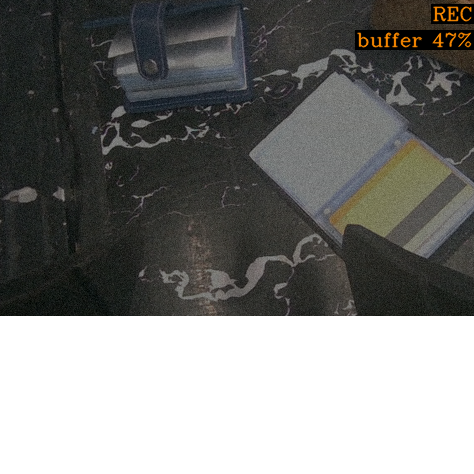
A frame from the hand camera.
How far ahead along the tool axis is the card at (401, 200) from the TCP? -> 6.9 centimetres
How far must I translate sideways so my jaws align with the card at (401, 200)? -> 10.9 centimetres to the right
